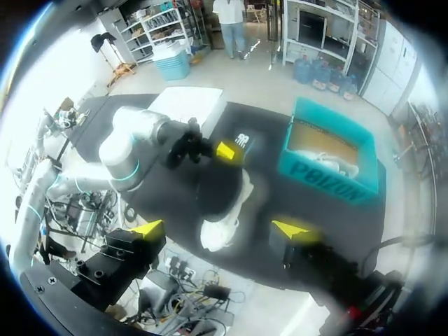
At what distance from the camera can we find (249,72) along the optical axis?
2.091 m

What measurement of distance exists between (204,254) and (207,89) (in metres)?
0.729

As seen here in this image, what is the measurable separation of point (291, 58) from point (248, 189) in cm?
279.8

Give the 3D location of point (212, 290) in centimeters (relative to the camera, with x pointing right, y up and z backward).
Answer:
(-5.5, -94.6, -86.9)

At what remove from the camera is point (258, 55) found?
235.7 centimetres

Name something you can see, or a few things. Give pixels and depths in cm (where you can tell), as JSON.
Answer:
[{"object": "shoe", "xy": [223, 220]}, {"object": "shoebox", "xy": [329, 169], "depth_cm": 34.8}]

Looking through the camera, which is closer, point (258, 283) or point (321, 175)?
point (321, 175)

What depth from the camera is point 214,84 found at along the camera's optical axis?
206.8 cm

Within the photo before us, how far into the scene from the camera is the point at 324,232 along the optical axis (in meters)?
0.409

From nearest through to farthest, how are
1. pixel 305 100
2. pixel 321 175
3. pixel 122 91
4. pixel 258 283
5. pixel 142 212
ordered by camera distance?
pixel 321 175 < pixel 305 100 < pixel 142 212 < pixel 258 283 < pixel 122 91

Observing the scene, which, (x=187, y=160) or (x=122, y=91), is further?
(x=122, y=91)

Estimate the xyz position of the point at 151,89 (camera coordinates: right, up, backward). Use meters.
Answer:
(-1.351, 1.602, -2.407)

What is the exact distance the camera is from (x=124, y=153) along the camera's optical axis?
12.22 inches

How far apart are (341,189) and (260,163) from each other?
335 mm

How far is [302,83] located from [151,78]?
3067mm

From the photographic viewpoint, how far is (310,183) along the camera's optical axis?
0.471m

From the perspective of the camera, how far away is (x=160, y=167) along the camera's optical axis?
2.078ft

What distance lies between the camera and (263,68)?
2092 millimetres
